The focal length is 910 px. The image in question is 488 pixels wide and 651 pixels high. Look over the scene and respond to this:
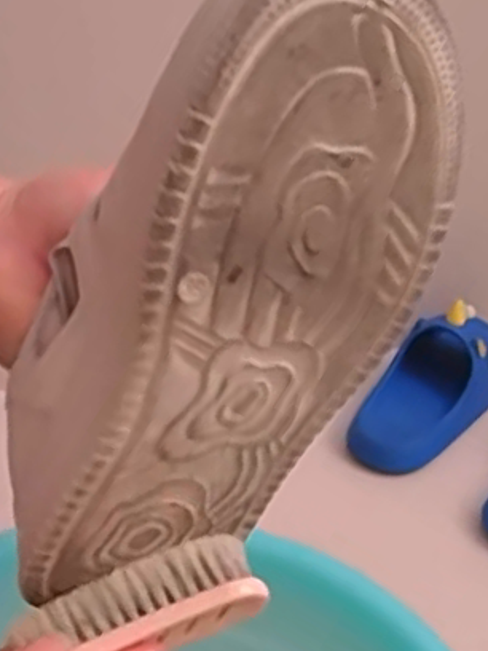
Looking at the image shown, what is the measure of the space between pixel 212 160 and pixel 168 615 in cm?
16.9

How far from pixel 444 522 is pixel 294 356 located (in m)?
0.472

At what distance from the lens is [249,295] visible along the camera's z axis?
0.294 metres

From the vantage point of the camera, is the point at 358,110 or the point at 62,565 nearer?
the point at 358,110

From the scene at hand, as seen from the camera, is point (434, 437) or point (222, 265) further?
point (434, 437)

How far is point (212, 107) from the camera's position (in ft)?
0.853

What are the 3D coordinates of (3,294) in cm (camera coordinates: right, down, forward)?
(-8.9, -1.0, 35.7)

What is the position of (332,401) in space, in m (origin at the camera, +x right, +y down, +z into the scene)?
(0.033, 0.028, 0.339)

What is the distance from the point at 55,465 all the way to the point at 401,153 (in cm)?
16.2

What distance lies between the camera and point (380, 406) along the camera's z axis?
0.823m

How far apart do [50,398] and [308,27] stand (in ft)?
0.544

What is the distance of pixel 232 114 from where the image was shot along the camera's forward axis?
0.883ft

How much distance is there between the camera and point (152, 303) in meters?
0.284

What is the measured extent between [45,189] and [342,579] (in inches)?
10.03

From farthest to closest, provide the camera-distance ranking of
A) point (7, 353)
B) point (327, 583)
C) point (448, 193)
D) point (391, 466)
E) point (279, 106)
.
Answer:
point (391, 466), point (327, 583), point (7, 353), point (448, 193), point (279, 106)

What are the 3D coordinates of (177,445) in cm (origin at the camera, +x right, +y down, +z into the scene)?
(-2.3, 4.2, 31.9)

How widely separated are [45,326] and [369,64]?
0.153 m

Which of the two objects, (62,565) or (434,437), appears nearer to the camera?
(62,565)

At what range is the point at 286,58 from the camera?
0.863 feet

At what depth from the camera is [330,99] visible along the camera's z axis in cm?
27.3

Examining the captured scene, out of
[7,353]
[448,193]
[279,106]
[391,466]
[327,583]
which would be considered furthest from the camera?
[391,466]

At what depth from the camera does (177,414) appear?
312 mm

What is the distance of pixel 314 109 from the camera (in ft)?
0.890
